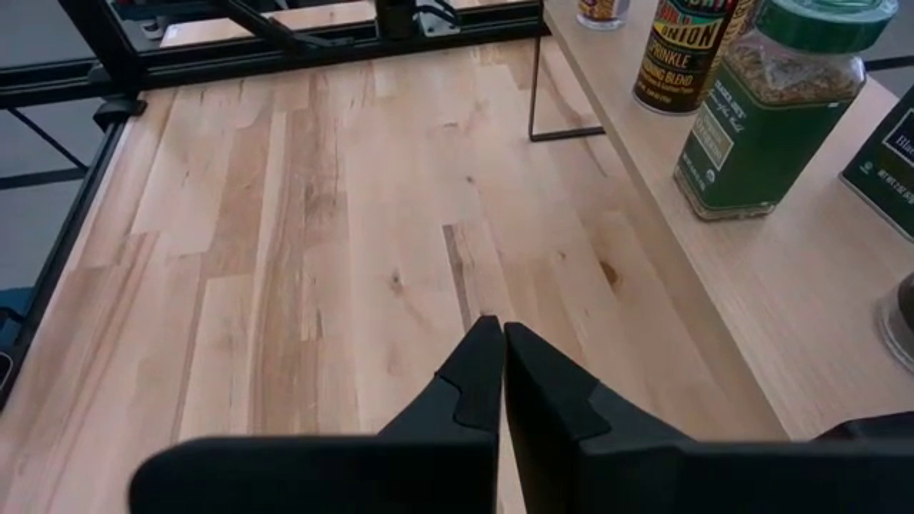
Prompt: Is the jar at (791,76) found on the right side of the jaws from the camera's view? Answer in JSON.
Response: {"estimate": true}

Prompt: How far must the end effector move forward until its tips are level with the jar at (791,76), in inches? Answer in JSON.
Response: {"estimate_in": 4.0}

